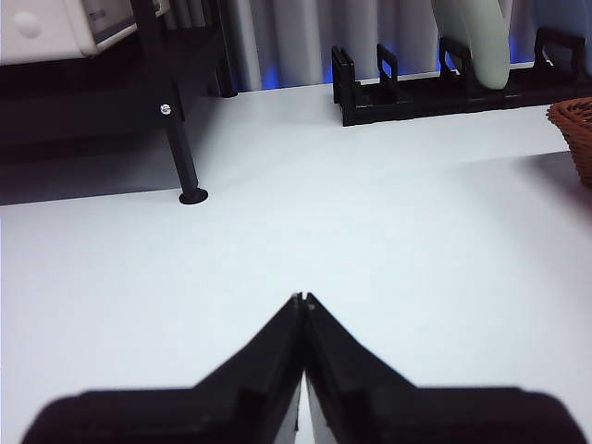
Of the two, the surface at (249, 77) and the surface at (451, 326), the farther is the surface at (249, 77).
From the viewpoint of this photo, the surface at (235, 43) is 70.4 centimeters away.
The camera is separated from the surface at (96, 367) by 24.9 centimeters.
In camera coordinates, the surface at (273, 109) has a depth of 64.1 centimeters.
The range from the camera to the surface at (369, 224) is 35.3 centimeters.
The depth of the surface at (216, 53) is 59.9 centimeters.
